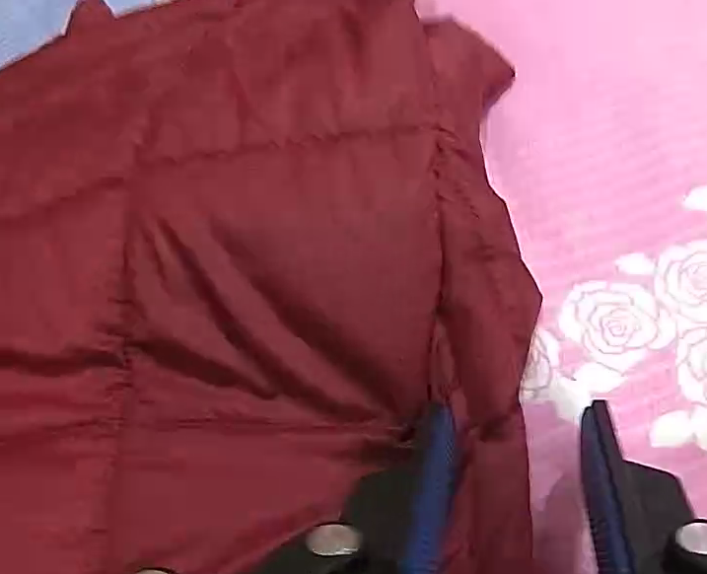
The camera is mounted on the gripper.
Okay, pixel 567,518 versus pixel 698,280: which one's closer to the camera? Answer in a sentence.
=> Pixel 567,518 and pixel 698,280 differ in depth, and the closer of them is pixel 567,518.
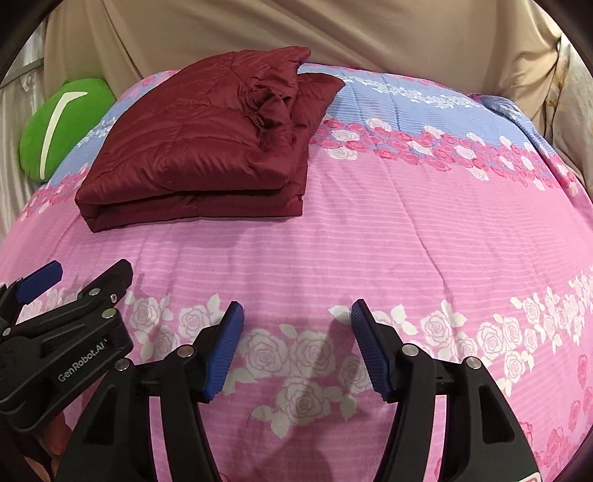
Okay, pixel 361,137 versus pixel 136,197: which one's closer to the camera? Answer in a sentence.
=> Pixel 361,137 and pixel 136,197 differ in depth, and the closer of them is pixel 136,197.
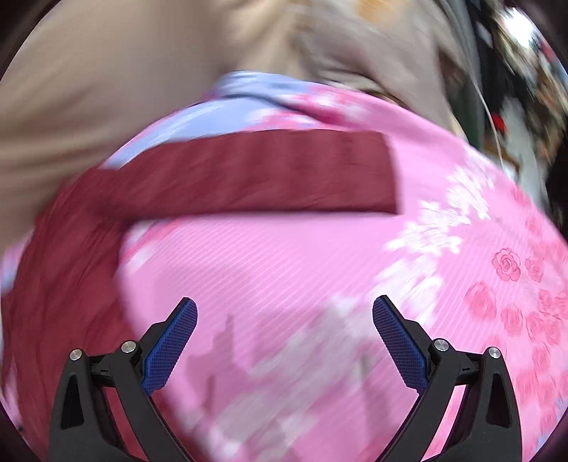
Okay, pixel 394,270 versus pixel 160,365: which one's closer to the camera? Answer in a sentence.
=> Pixel 394,270 and pixel 160,365 differ in depth, and the closer of them is pixel 160,365.
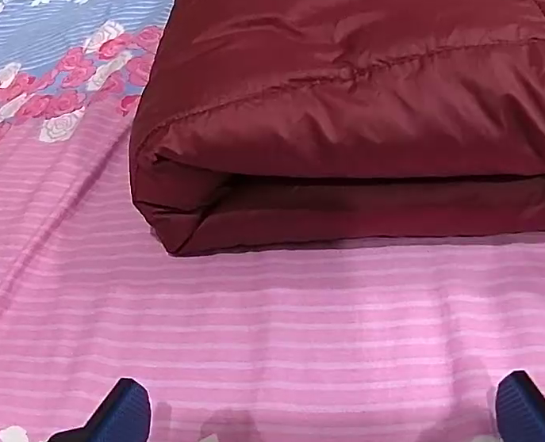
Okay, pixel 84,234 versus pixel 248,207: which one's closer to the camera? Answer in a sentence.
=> Pixel 84,234 and pixel 248,207 differ in depth, and the closer of them is pixel 248,207.
